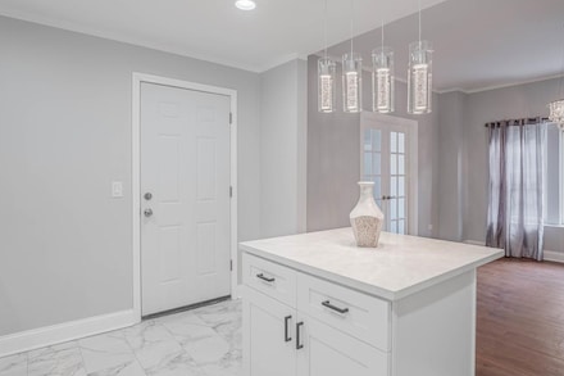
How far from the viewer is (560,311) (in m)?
3.16

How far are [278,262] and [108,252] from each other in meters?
1.94

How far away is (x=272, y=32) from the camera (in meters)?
2.88

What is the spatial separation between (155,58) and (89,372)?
2456mm

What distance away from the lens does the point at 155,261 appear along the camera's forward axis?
320 centimetres

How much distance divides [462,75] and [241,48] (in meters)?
3.11

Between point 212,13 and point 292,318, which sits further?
point 212,13

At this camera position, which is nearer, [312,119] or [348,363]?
[348,363]

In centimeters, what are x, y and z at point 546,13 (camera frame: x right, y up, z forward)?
(216, 142, 274)

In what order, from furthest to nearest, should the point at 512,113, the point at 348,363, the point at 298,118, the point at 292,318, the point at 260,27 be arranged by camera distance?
the point at 512,113
the point at 298,118
the point at 260,27
the point at 292,318
the point at 348,363

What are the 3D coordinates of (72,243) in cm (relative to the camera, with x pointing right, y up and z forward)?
(-161, -42, 282)

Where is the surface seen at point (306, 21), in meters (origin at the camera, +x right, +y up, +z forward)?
(0.20, 1.29, 2.68)

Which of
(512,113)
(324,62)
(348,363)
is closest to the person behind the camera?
(348,363)

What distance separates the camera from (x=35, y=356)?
259 centimetres

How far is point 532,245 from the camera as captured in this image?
16.3 feet

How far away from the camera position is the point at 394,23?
2938 millimetres

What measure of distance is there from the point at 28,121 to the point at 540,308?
460 cm

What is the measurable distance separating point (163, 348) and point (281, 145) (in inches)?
78.8

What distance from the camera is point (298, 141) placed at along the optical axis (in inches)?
131

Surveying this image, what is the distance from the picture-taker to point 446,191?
18.1ft

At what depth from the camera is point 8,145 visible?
8.44 ft

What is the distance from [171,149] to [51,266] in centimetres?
128

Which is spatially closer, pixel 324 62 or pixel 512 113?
pixel 324 62
